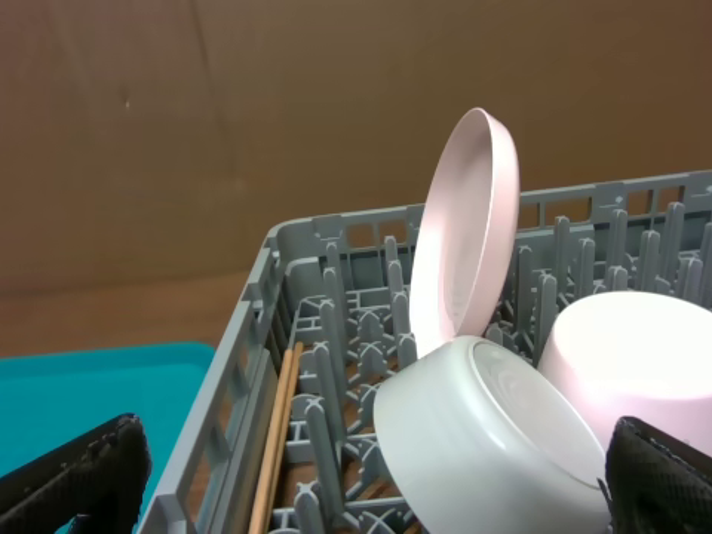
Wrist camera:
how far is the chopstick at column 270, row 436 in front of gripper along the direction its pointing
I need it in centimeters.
17.0 cm

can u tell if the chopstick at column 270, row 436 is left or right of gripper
left

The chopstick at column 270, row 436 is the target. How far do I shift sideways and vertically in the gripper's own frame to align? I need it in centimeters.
7.0 cm to the left and 16.4 cm down

